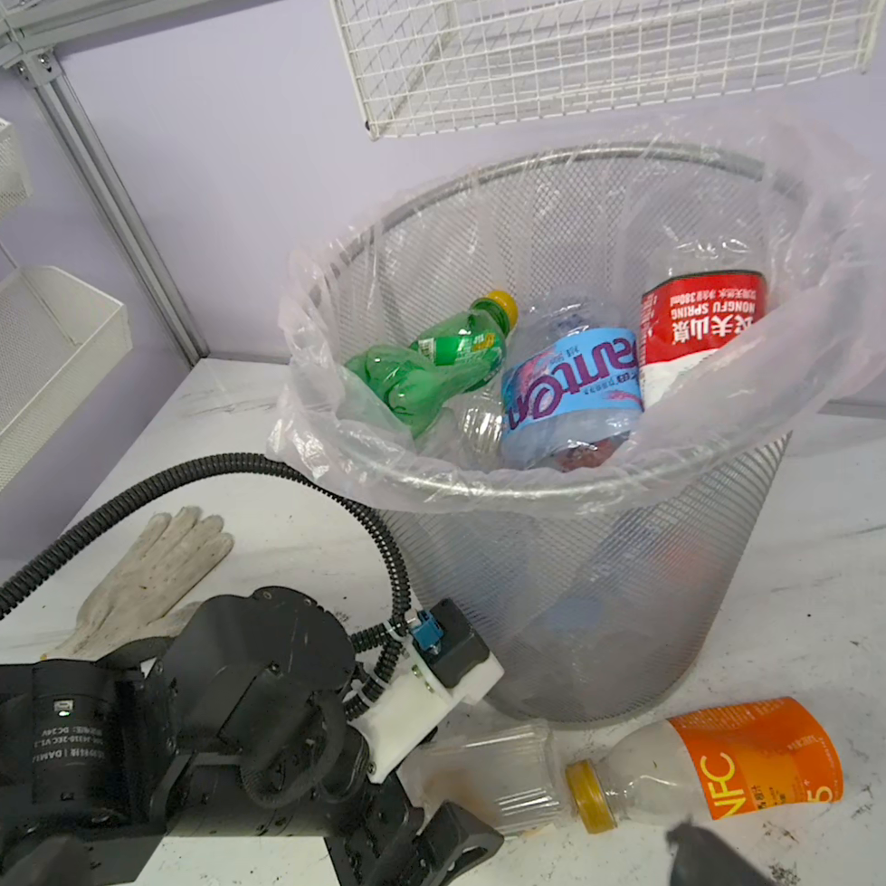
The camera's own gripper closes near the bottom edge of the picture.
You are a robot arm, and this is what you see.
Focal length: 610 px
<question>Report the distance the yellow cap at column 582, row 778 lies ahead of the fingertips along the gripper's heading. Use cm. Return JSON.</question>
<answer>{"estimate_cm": 22}</answer>
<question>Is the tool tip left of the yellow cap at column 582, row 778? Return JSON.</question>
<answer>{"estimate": true}</answer>
